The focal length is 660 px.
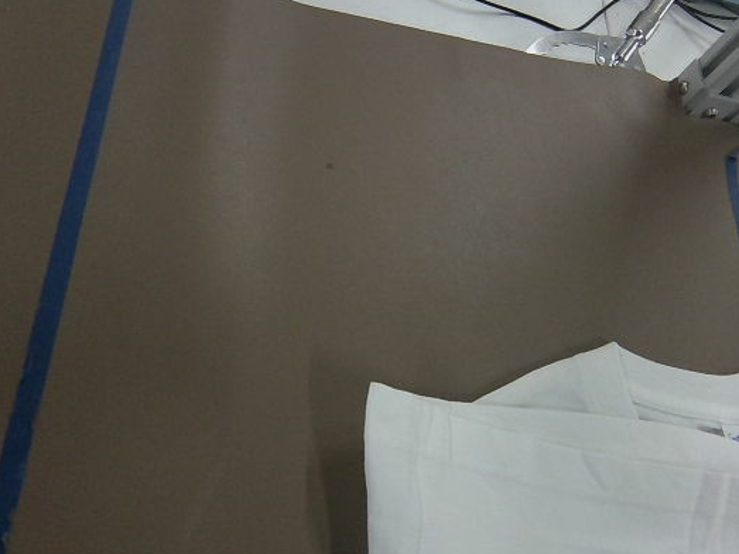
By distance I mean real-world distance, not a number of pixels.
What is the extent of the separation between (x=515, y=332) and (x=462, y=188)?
0.297ft

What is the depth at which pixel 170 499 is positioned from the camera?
27.9 cm

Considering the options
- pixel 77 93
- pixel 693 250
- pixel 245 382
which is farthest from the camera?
pixel 693 250

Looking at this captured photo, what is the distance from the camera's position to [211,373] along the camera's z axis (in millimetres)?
304

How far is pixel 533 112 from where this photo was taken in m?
0.420

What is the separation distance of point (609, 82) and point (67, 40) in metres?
0.341

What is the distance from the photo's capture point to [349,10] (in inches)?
22.09

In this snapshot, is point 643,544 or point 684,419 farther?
point 684,419

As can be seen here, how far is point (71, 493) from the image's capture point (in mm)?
272

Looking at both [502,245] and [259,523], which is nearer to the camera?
[259,523]

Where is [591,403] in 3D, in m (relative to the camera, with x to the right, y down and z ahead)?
(0.117, 0.067, 0.341)

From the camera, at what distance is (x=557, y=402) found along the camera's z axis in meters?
0.337

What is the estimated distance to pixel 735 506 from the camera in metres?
0.337

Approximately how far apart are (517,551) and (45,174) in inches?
11.26

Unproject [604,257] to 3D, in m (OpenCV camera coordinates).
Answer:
(0.140, -0.011, 0.385)

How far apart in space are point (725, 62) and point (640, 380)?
0.222 metres

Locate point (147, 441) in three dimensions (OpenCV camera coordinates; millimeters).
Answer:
(-94, 70, 286)

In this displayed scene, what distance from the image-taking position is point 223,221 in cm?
33.7

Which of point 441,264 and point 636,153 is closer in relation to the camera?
point 441,264

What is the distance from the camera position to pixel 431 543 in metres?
0.293

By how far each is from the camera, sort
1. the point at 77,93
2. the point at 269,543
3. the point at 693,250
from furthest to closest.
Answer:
1. the point at 693,250
2. the point at 77,93
3. the point at 269,543

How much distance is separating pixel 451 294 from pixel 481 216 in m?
0.055

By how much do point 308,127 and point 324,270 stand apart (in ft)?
0.290
